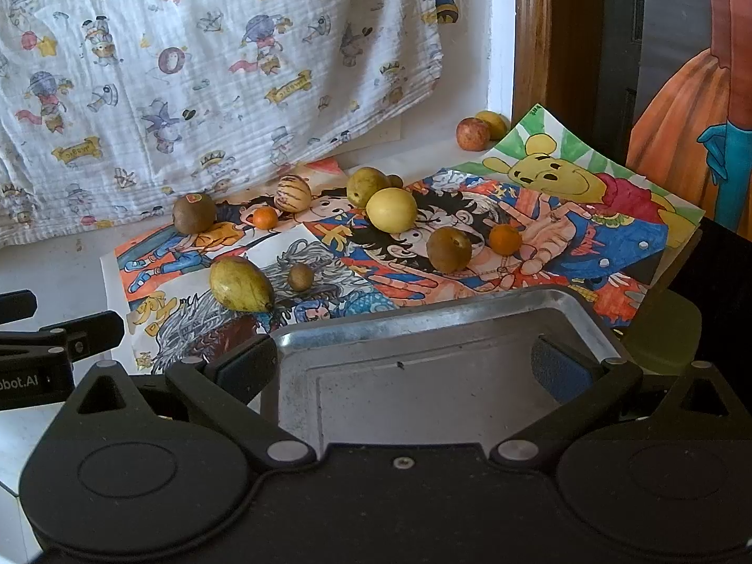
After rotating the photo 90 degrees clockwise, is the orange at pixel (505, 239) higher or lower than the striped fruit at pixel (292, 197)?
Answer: lower
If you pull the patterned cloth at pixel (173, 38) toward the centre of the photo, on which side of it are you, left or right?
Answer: right
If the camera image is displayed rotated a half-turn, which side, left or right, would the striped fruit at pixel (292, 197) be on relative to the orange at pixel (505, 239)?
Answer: right
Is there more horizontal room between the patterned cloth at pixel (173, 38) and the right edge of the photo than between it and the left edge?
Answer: yes
